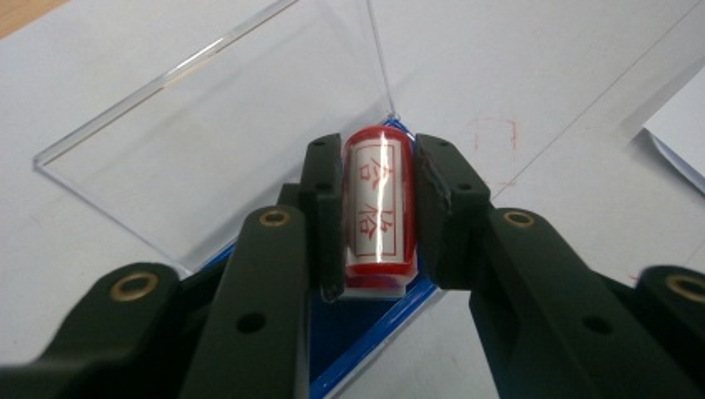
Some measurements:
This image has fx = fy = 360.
Q: Where along the depth axis is the small red cylinder stamp @ <378, 203>, counting from the camera?
(A) 146 mm
(B) 103 mm
(C) 72 mm
(D) 208 mm
A: (B)
Q: The spot at <173, 228> — depth?
(A) 93 mm
(B) 199 mm
(C) 422 mm
(D) 44 mm
A: (B)
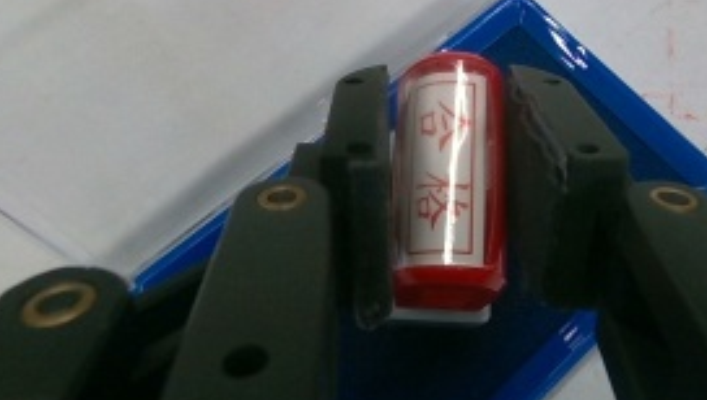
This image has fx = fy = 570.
Q: Where along the depth axis is the spot at <541, 94>, counting from the camera?
(A) 305 mm
(B) 172 mm
(C) 96 mm
(D) 543 mm
A: (C)
Q: The blue tray @ <638, 136> — depth?
(A) 72 mm
(B) 142 mm
(C) 101 mm
A: (B)
